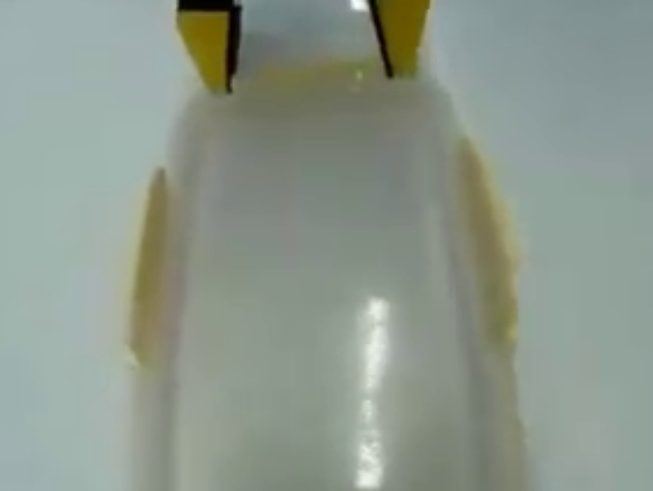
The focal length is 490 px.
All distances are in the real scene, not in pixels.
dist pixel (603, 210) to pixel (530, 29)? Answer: 12.0 centimetres
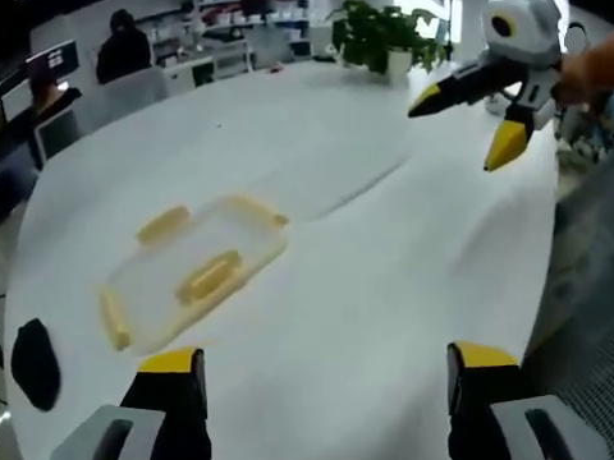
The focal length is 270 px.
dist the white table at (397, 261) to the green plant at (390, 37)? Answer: 72.7 centimetres
